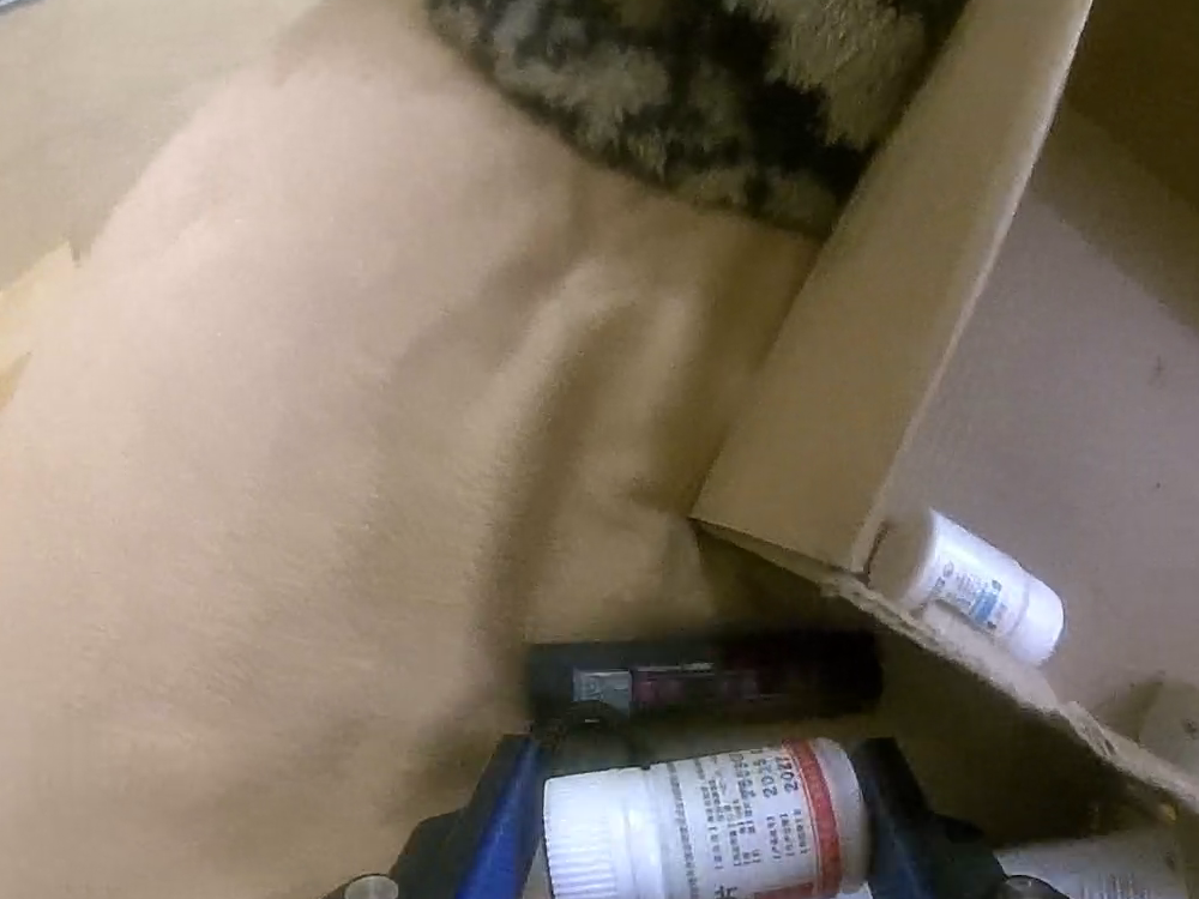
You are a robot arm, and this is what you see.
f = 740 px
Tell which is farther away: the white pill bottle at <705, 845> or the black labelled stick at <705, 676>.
the black labelled stick
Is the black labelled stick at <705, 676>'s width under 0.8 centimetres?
no
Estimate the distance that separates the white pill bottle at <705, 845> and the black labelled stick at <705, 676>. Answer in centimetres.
about 6.2 centimetres
